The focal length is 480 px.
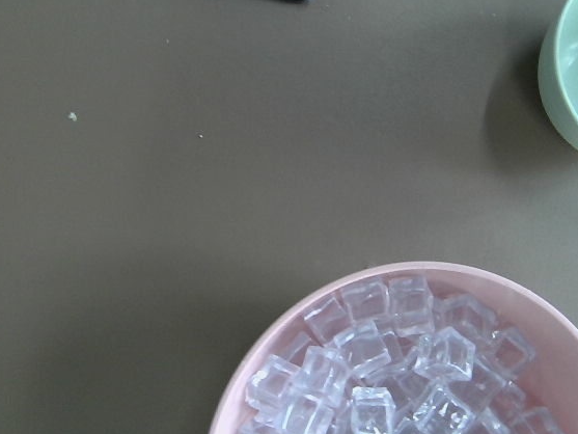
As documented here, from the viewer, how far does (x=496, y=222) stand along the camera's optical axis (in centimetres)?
32.2

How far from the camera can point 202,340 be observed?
1.022ft

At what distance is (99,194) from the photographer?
315 millimetres

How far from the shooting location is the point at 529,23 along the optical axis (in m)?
0.33

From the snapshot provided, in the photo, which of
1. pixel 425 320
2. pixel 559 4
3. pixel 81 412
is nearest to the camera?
pixel 425 320

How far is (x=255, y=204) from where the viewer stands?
0.32 m

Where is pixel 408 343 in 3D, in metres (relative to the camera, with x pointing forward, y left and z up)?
(0.260, -0.065, -0.069)

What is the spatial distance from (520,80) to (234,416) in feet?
0.93

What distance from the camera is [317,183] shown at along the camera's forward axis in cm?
32.0

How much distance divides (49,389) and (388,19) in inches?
12.97

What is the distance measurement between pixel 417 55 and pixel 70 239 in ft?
0.86

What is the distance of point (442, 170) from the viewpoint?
0.32 meters

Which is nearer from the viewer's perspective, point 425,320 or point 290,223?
point 425,320

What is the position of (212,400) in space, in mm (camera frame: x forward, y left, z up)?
(310, 49, -117)

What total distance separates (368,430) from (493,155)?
196 mm

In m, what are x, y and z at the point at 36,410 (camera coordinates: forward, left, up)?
(0.306, 0.158, -0.121)

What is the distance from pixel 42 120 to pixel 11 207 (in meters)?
0.06

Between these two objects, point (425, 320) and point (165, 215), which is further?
point (165, 215)

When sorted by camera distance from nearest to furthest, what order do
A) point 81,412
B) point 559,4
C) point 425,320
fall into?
point 425,320, point 81,412, point 559,4

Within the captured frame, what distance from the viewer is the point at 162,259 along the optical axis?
0.31 metres

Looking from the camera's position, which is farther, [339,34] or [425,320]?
[339,34]

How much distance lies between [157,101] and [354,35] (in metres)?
0.14

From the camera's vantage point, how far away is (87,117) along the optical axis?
12.49 inches
